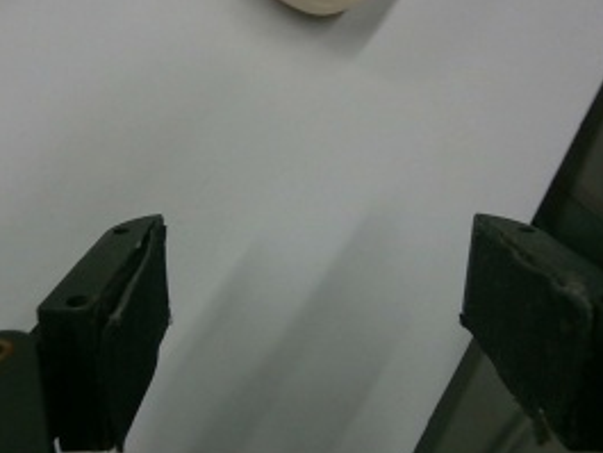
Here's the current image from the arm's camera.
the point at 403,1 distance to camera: 7 in.
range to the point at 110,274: 3 in.
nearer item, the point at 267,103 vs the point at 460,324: The point at 460,324.
